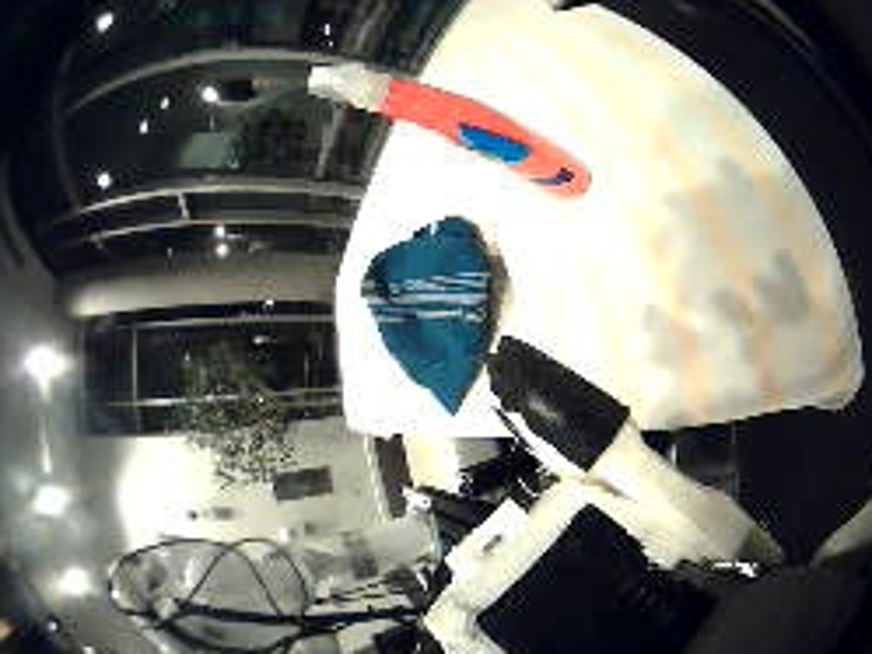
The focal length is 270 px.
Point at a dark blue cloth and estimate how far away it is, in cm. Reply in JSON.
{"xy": [428, 285], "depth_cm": 36.7}
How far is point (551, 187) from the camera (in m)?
0.233
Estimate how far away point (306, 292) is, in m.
2.554
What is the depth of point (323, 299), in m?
2.680
